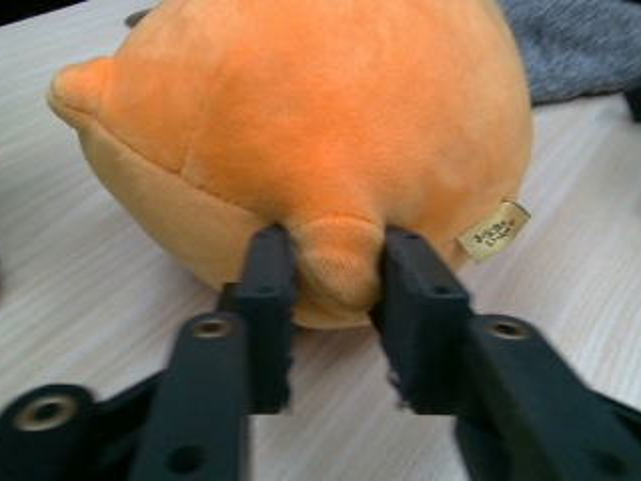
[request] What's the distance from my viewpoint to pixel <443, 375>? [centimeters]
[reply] 7.9
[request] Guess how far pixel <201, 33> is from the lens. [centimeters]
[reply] 10.8
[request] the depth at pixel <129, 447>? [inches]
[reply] 2.4
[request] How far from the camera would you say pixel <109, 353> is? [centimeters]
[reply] 14.5
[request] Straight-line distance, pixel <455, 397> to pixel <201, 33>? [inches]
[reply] 4.0
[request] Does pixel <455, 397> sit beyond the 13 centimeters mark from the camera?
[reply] No
